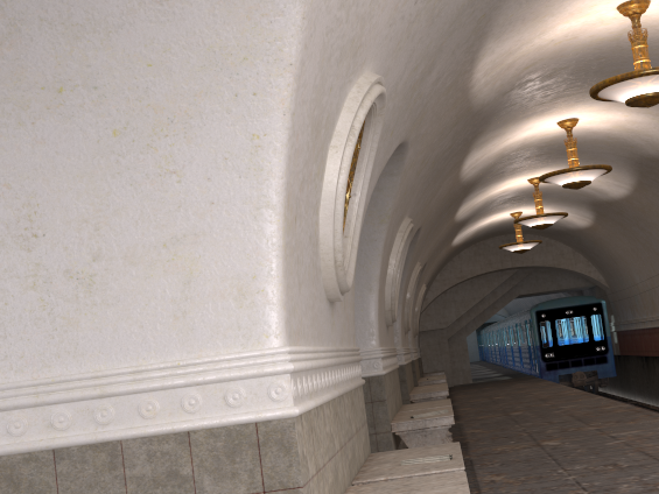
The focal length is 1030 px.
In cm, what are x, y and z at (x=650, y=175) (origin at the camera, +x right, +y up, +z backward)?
(526, 119, -1661)

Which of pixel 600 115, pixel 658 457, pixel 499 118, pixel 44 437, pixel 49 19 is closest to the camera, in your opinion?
pixel 49 19

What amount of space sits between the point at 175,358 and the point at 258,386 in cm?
33

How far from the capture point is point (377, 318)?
32.3 ft

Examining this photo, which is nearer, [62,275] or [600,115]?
[62,275]

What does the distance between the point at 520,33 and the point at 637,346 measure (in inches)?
730

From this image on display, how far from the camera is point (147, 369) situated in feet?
12.7

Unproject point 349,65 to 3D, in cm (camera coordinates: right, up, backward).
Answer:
(10, 85, -486)

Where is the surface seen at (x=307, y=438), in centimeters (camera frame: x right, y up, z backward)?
(-9, -75, -407)

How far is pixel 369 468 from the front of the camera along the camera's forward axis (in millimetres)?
6029

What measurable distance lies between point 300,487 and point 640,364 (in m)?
23.9

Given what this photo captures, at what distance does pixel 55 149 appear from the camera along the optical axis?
12.8 ft

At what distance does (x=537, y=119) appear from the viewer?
13398 mm

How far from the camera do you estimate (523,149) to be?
15.4 metres

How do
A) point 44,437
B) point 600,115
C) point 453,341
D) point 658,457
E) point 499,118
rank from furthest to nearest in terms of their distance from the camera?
point 453,341 → point 600,115 → point 499,118 → point 658,457 → point 44,437

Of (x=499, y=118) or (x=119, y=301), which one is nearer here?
(x=119, y=301)

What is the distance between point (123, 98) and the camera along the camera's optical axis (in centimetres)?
382

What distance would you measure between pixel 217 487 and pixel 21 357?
0.88 meters

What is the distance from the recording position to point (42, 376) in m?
3.95

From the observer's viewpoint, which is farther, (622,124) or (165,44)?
(622,124)

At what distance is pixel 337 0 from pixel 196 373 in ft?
5.08

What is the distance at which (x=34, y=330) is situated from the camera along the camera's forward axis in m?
3.96

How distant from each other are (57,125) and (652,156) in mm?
13070
